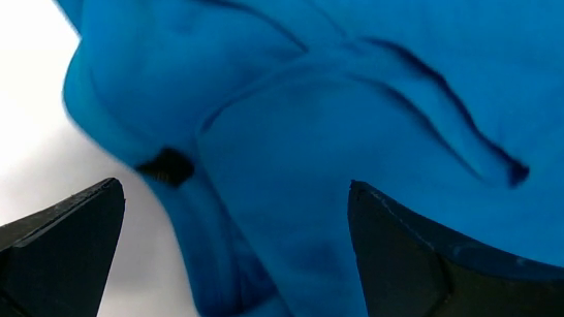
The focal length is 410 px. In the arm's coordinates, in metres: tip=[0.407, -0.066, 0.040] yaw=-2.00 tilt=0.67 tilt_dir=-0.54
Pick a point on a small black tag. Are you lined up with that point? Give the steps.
Small black tag: pixel (169, 168)
Going straight down, the gripper lands at: (231, 174)
Error right in the image ≈ -0.025 m
Error up in the image ≈ 0.004 m
Image right, in the arm's axes = (cos(yaw), sin(yaw)) = (cos(-2.00), sin(-2.00)) = (-0.416, -0.909)
Image up, in the arm's axes = (-sin(yaw), cos(yaw)) = (0.909, -0.416)
Move = error right · image right + error up · image up = -0.025 · (-0.416, -0.909) + 0.004 · (0.909, -0.416) = (0.014, 0.021) m
Target = tip + move = (0.407, -0.066) + (0.014, 0.021) = (0.421, -0.045) m
Distance to move = √(0.014² + 0.021²) = 0.025 m
Lined up (within 0.02 m)? 0.025 ≥ 0.02, so no
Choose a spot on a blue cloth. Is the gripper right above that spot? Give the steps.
Blue cloth: pixel (310, 42)
Going straight down, the gripper lands at: (231, 174)
Error right in the image ≈ 0.030 m
Error up in the image ≈ 0.054 m
Image right, in the arm's axes = (cos(yaw), sin(yaw)) = (cos(-2.00), sin(-2.00)) = (-0.416, -0.909)
Image up, in the arm's axes = (-sin(yaw), cos(yaw)) = (0.909, -0.416)
Move = error right · image right + error up · image up = 0.030 · (-0.416, -0.909) + 0.054 · (0.909, -0.416) = (0.037, -0.050) m
Target = tip + move = (0.407, -0.066) + (0.037, -0.050) = (0.444, -0.116) m
Distance to move = √(0.037² + (-0.050)²) = 0.062 m
Lined up (within 0.02 m)? 0.062 ≥ 0.02, so no
